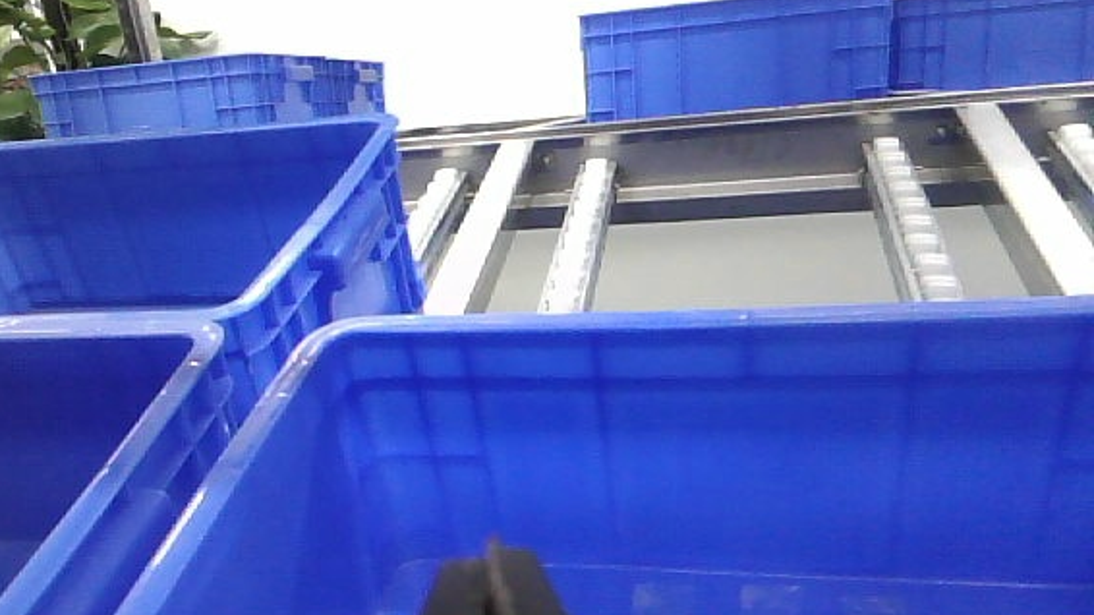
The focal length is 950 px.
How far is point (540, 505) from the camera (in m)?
0.514
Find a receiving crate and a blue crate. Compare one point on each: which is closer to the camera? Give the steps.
Receiving crate: pixel (35, 451), depth ~ 57.4 cm
Blue crate: pixel (791, 49), depth ~ 134.9 cm
Comparison: 57.4 < 134.9
Closer: receiving crate
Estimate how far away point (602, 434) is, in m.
0.478
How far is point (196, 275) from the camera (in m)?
0.879
